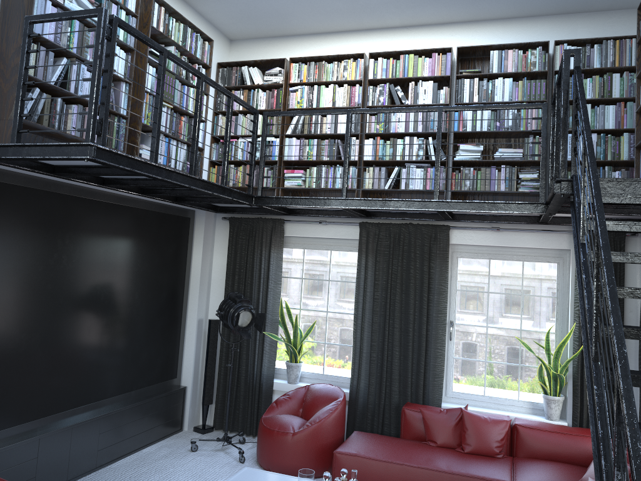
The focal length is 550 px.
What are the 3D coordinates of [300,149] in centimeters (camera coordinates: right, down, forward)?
(-21, -74, 598)

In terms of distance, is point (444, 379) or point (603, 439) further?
point (444, 379)

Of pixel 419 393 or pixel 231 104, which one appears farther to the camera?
pixel 419 393

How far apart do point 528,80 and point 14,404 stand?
16.9ft

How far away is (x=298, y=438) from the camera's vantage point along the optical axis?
16.2 feet

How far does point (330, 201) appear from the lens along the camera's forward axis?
511 cm

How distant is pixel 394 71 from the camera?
5721 millimetres

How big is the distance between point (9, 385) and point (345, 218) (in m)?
3.44

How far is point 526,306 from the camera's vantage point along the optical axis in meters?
5.47

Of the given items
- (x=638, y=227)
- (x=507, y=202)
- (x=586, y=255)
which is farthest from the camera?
(x=507, y=202)

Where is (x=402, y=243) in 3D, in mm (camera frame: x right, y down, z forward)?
(835, 262, 5667)

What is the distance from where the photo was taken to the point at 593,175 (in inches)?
101

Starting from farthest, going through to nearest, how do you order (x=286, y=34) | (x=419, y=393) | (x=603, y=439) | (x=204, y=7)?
1. (x=286, y=34)
2. (x=204, y=7)
3. (x=419, y=393)
4. (x=603, y=439)

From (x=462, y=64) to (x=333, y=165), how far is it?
1.70m

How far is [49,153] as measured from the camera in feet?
11.0

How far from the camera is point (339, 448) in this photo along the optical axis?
4.75m

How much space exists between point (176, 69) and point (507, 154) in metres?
3.22

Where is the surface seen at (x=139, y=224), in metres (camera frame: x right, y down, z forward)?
(-1.75, 0.06, 5.37)

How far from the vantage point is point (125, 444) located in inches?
203

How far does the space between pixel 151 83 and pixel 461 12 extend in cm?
312

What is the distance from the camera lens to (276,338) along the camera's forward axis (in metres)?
5.88

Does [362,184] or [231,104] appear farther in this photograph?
[362,184]

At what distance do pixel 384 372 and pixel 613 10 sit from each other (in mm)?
4176
